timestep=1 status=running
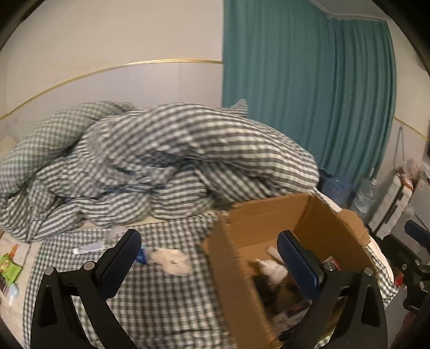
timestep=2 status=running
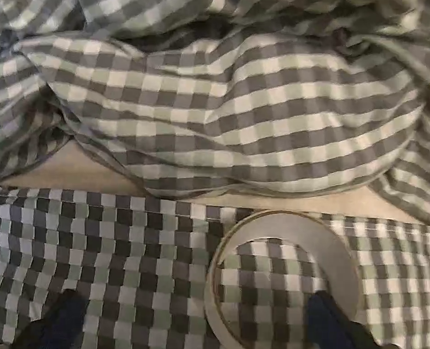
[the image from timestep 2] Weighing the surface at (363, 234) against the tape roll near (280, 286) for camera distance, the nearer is the tape roll near (280, 286).
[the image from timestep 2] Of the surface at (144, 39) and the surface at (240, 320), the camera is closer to the surface at (240, 320).
